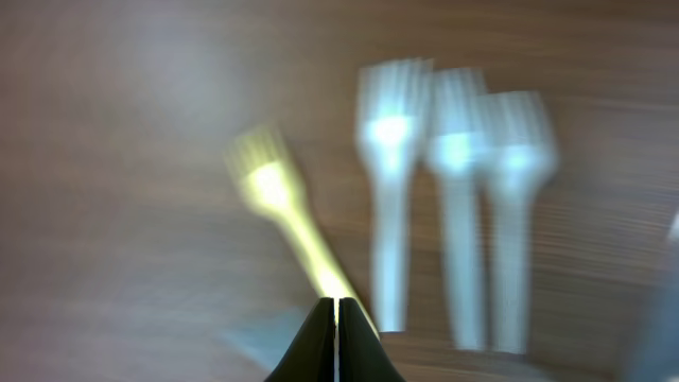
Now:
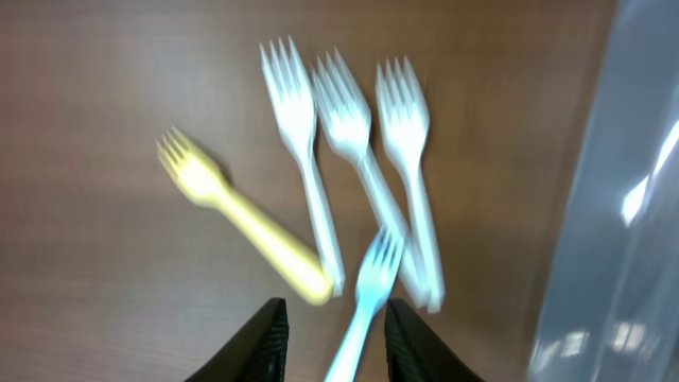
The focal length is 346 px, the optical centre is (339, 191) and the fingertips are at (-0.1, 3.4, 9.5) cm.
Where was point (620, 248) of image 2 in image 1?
out of view
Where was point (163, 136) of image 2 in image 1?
[250, 141]
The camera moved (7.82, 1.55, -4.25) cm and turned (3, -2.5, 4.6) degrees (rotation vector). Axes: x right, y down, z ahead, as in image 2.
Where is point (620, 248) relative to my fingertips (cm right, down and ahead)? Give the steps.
Match in image 1: out of view, so can't triangulate
Depth ≈ 23.8 cm
Right of the camera ≈ 19.6 cm
Down from the camera ≈ 4.0 cm
Offset = (right, down, depth) − fingertips = (19.6, 4.0, 23.8) − (-0.1, 3.4, 9.5) = (19.7, 0.6, 14.3) cm
Between the fingers? no
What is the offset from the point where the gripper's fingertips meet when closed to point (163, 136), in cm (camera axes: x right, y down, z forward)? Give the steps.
Match in image 1: (250, 141)
Lens distortion: small
With the camera's turn undone = (250, 141) rotated by (-3, 2.5, -4.6) degrees = (263, 166)
Parallax in x = 263 − 163 = 100 px
Pixels from centre = 263 − 339 = -76 px
Depth = (focal length × move right − pixels from centre × move ahead) ÷ parallax = (346 × 7.82 − (-76) × (-4.25)) ÷ 100 = (2705.72 − 323) ÷ 100 = 2382.72 ÷ 100 = 23.8 cm
Right of the camera ≈ -12.2 cm
Down from the camera ≈ -3.9 cm
Offset = (right, down, depth) − fingertips = (-12.2, -3.9, 23.8) − (-0.1, 3.4, 9.5) = (-12.1, -7.3, 14.3) cm
Between the fingers? no
